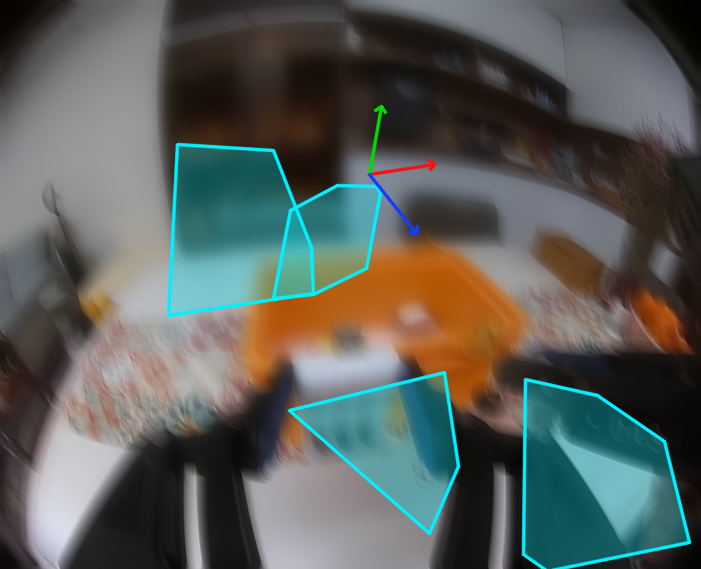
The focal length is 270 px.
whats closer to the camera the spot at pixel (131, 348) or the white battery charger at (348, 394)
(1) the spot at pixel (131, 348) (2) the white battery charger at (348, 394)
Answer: 2
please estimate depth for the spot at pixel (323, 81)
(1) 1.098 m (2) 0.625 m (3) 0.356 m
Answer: 1
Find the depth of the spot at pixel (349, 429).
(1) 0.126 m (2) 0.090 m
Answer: 1
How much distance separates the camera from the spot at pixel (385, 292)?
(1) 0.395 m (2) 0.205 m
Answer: 1
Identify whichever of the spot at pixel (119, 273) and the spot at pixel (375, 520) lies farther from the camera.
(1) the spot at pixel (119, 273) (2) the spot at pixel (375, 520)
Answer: 1
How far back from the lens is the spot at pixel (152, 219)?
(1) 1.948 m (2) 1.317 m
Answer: 2
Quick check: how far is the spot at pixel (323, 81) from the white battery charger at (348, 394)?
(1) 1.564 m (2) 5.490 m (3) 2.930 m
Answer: 1
